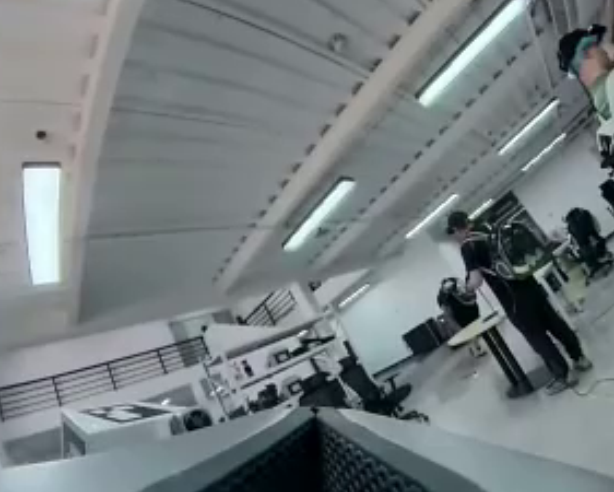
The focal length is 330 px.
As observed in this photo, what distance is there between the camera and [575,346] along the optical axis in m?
2.231

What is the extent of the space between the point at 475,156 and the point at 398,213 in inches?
62.15

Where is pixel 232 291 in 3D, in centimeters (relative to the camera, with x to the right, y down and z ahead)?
(-104.1, 64.4, 455.0)

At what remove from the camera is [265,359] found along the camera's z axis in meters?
4.184

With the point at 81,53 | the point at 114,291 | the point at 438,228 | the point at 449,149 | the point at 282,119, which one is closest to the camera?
the point at 81,53

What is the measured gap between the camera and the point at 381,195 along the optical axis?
178.72 inches

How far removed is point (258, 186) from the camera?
10.362 ft

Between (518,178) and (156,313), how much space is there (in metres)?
5.927

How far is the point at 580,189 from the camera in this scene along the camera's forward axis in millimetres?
4467

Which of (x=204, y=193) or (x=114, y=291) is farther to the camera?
(x=114, y=291)

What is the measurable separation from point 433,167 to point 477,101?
1140 mm

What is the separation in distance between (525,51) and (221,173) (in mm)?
3627

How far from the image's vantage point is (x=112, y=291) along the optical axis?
3339mm

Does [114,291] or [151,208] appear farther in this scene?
[114,291]

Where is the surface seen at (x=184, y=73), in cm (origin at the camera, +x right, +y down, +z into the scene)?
(-73.4, -102.5, 177.5)

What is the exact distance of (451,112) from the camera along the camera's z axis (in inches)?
139.75

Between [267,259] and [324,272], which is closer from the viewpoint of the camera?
[267,259]

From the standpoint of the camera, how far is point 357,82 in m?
2.514

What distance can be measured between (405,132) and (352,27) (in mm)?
1672

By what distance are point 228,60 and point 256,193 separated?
4.997 feet

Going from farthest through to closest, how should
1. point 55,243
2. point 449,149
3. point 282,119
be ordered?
point 449,149 > point 282,119 > point 55,243

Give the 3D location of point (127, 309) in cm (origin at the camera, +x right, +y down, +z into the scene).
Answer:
(-219.8, 77.9, 375.6)

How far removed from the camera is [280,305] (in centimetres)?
560.9
